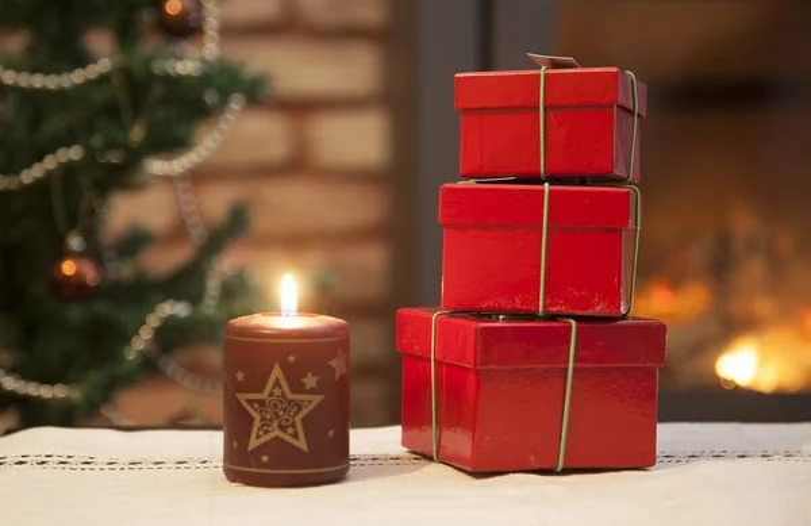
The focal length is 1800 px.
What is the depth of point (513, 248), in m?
1.057
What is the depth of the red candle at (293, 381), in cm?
98.7
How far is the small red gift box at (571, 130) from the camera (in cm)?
106.5
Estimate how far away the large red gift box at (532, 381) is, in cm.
104.1
